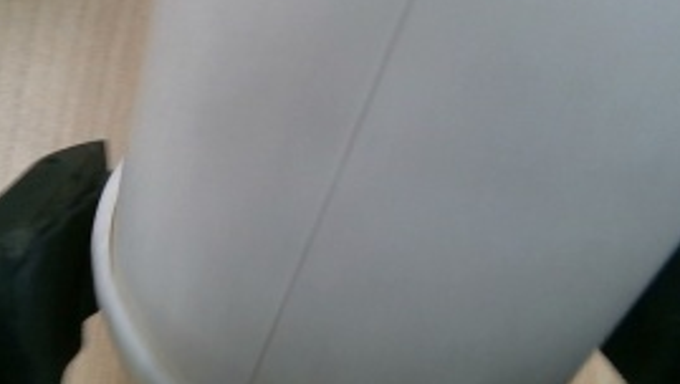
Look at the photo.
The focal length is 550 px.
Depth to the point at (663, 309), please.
7.6 centimetres.
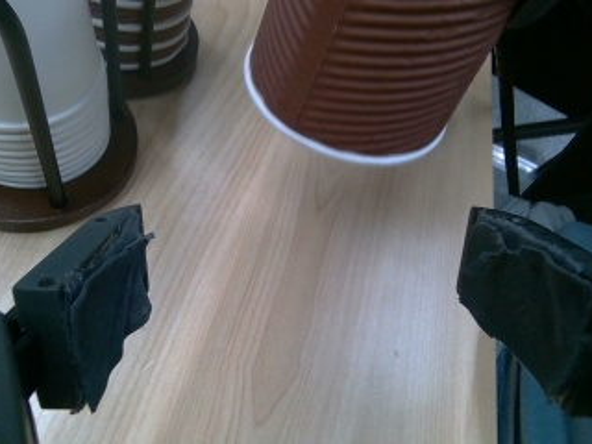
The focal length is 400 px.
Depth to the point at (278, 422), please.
18.7 centimetres.
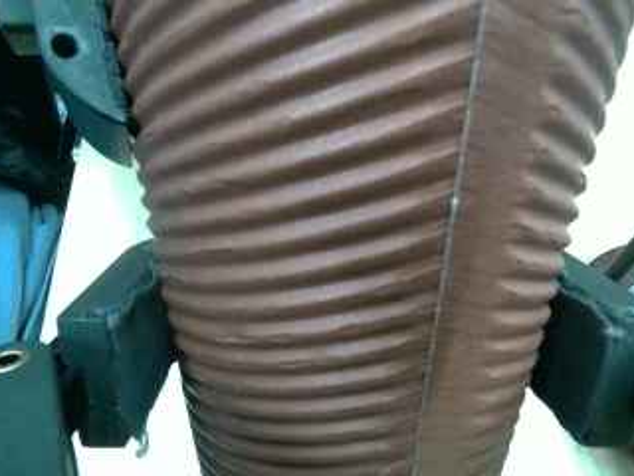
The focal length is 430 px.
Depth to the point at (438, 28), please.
4.5 centimetres.
